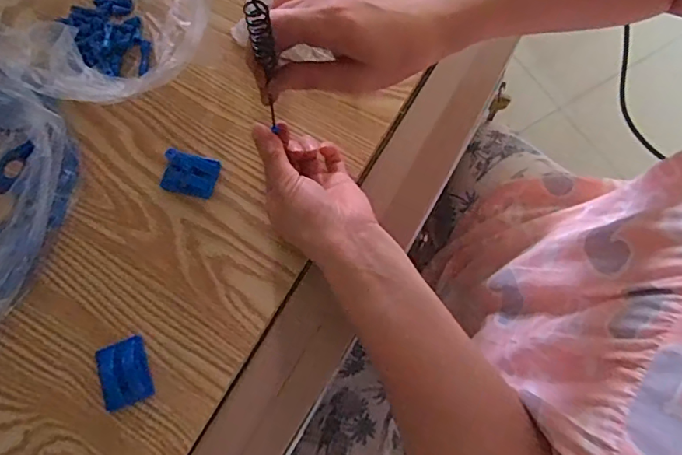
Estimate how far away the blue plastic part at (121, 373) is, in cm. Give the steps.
Opposite edges: (117, 342), (132, 406)
True span ≈ 4.8 cm
Span in pixels = √((132 - 117)² + (406 - 342)²) = 66 px
Focal length ≈ 510 px
Depth = focal length × true span / span in pixels = 510 × 4.8 / 66 = 37.1 cm
